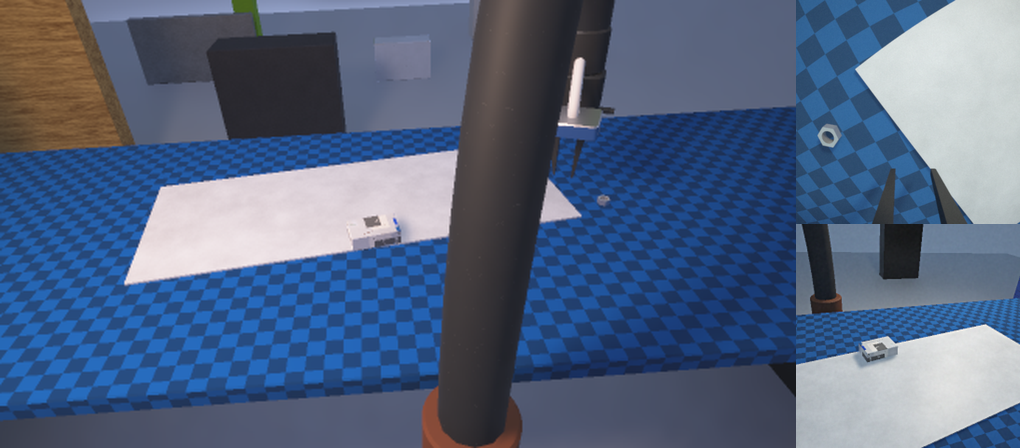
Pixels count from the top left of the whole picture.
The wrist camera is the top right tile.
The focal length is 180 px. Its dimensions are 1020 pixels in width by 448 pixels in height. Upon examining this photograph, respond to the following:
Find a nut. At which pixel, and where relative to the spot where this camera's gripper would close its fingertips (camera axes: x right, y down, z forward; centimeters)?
[826, 139], offset (-7.1, -1.9, 1.5)

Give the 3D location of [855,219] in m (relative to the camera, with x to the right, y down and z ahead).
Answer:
(-0.055, 0.116, 0.167)

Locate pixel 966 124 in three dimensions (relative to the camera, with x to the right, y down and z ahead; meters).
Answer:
(0.045, 0.010, 0.138)

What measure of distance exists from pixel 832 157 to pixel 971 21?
0.158 meters

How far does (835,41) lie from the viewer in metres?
0.122

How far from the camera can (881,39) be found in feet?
0.404

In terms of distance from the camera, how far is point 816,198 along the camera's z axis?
160mm

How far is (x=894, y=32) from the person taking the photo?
0.122m

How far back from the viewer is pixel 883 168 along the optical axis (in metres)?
0.150

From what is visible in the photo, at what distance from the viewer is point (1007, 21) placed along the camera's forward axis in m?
0.117

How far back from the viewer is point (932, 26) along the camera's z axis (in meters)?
0.119

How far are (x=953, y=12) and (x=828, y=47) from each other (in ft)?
0.319

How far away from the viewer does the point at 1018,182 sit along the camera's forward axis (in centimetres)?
15.6

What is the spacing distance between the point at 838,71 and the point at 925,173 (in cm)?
11.1

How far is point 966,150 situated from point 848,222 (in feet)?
0.482
